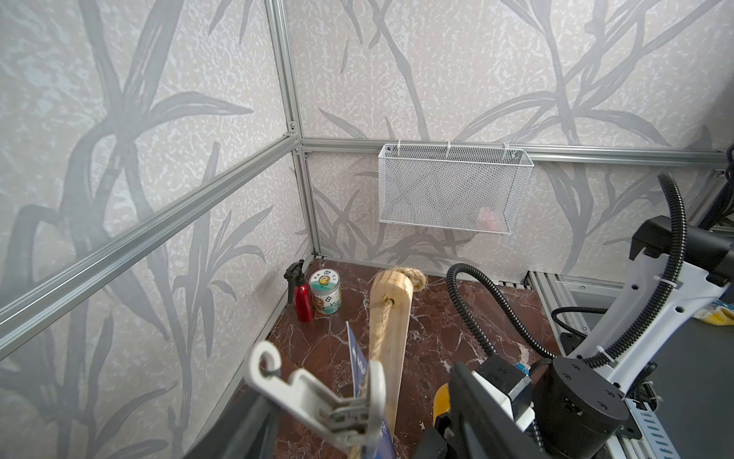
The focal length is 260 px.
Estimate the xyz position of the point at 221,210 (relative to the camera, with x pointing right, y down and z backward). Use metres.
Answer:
(-0.297, -0.034, -0.533)

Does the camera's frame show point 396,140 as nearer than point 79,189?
No

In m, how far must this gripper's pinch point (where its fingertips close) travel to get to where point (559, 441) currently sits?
0.242

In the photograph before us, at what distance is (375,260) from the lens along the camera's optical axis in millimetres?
955

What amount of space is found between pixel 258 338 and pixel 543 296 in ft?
2.645

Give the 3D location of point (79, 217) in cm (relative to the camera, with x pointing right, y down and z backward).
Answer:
(-35.0, -1.2, -31.4)

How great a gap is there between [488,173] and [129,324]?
30.65 inches

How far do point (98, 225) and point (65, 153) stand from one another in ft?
0.282

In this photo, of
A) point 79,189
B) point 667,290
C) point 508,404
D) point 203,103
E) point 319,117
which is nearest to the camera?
point 508,404

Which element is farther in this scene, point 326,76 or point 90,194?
point 326,76

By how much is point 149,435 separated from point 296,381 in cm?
54.5

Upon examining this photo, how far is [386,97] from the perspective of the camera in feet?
2.187

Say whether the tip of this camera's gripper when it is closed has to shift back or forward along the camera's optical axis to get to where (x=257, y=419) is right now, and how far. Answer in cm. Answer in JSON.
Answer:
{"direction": "back", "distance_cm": 2.2}

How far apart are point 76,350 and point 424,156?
72.1 cm

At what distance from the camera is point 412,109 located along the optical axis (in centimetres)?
66.7

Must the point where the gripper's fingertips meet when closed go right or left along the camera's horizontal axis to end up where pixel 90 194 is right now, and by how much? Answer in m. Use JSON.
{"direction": "left", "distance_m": 0.345}

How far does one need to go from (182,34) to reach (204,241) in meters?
0.328

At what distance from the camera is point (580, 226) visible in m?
0.718

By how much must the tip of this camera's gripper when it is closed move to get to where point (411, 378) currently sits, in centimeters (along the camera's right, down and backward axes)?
(10.3, 26.3, -47.8)

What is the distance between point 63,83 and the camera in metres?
0.289

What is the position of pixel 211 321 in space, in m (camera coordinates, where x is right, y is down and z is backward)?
(-0.319, 0.181, -0.534)

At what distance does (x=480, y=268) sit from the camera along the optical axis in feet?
2.839

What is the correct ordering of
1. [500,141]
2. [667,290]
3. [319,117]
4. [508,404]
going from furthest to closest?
[319,117] > [500,141] > [667,290] > [508,404]

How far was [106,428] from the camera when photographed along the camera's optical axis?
0.361 meters

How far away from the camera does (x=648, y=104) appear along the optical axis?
552 mm

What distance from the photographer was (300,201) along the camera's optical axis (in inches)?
33.66

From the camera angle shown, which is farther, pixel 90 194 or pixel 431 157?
pixel 431 157
